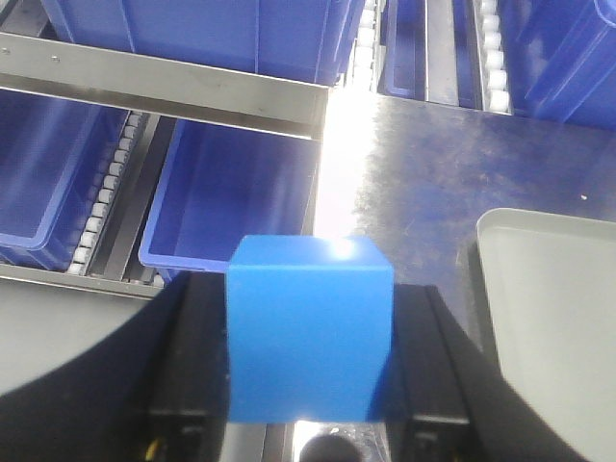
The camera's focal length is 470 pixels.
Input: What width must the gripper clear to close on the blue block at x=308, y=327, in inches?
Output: Maybe 1.3 inches.
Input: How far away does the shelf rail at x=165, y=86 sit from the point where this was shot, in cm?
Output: It's about 55.4 centimetres away.
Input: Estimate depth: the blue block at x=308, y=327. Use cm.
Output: 9.3 centimetres or so.
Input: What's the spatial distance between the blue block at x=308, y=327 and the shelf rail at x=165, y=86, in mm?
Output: About 514 millimetres, straight-line.
